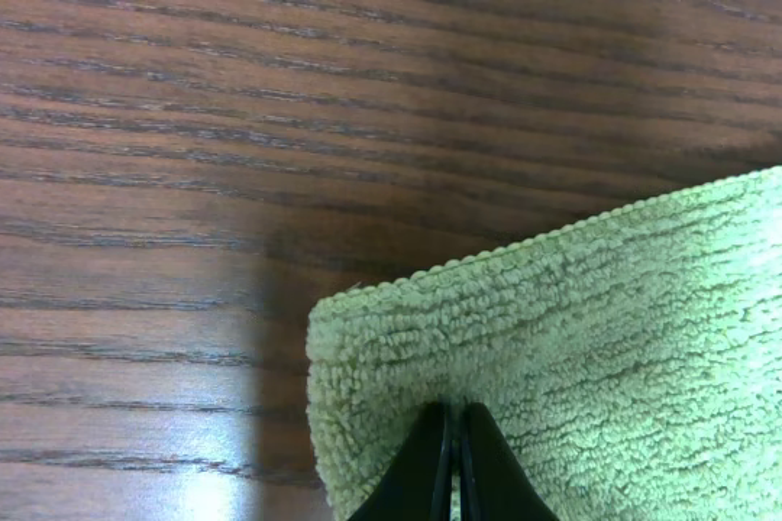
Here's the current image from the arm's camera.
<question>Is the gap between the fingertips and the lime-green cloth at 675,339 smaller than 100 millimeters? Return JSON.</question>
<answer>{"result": true}</answer>
